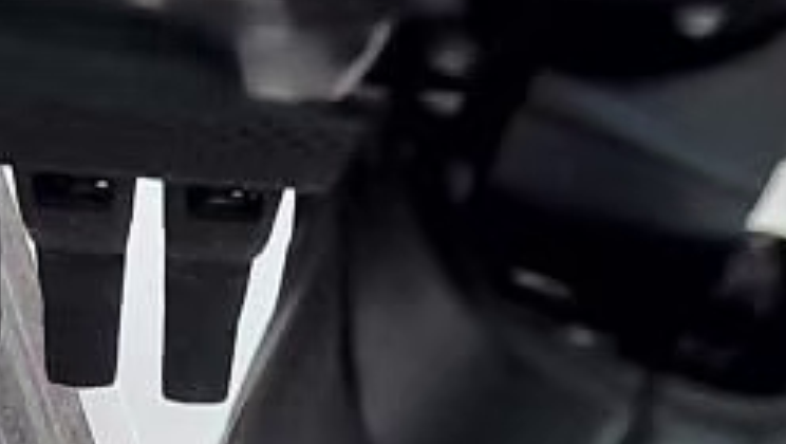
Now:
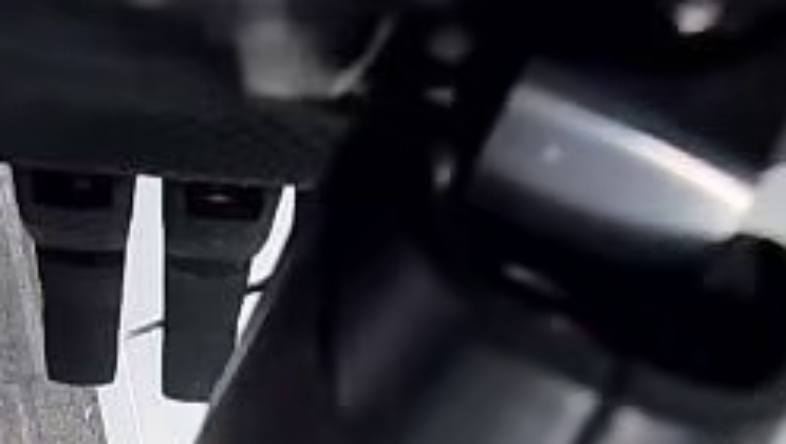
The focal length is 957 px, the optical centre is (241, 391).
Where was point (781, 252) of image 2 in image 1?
on the gripper
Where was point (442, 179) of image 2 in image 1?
on the gripper
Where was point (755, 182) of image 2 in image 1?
on the gripper
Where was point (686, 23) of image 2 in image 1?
on the gripper
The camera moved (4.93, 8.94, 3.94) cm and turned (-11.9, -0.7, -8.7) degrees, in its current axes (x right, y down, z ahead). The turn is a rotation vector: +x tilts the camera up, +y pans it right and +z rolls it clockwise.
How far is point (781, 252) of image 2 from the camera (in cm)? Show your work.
In image 1: it moves with the camera, so can't triangulate
Depth ≈ 5.8 cm
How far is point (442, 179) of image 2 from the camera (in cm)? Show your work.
In image 1: it moves with the camera, so can't triangulate
Depth ≈ 5.8 cm
